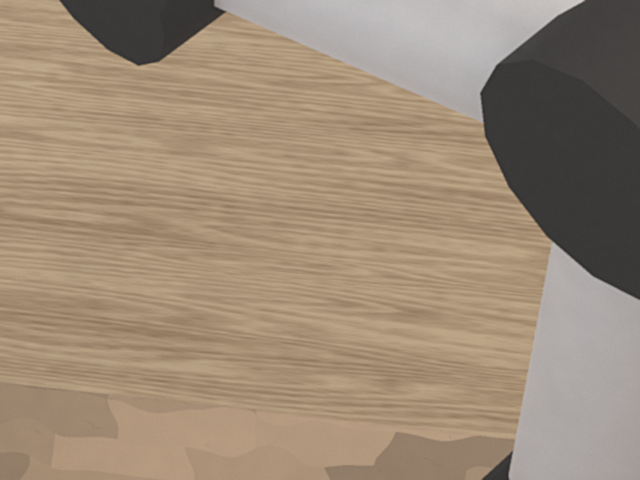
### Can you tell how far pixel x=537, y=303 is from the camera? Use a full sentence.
Looking through the camera, pixel x=537, y=303 is about 189.8 cm away.

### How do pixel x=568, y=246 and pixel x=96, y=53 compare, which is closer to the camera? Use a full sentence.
In the depth comparison of pixel x=568, y=246 and pixel x=96, y=53, the closer one is pixel x=568, y=246.

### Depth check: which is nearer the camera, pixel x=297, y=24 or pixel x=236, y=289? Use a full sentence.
Of pixel x=297, y=24 and pixel x=236, y=289, nearest the camera position is pixel x=297, y=24.

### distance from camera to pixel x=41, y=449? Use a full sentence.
The z-distance from the camera to pixel x=41, y=449 is 108.6 cm.

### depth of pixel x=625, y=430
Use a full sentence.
Measured from the camera, pixel x=625, y=430 is 74.9 cm away.

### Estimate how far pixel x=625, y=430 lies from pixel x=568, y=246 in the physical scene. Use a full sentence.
The vector from pixel x=568, y=246 to pixel x=625, y=430 has a length of 13.2 cm.

